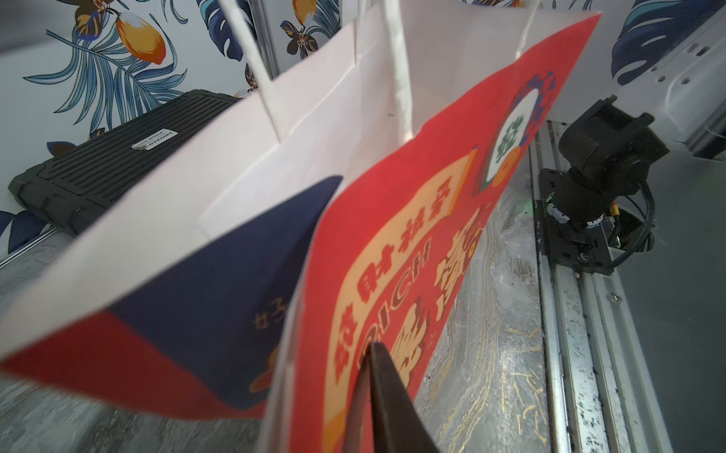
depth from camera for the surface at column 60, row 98 Approx. 41.5 cm
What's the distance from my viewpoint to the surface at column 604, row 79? Approx. 50.9 cm
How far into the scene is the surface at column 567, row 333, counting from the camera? Approx. 28.4 cm
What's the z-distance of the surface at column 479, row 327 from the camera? Approx. 29.1 cm
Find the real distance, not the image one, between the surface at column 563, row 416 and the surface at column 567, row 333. Approx. 8.2 cm
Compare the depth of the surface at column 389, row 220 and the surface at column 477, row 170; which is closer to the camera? The surface at column 389, row 220
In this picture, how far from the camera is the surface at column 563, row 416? Approx. 23.6 cm
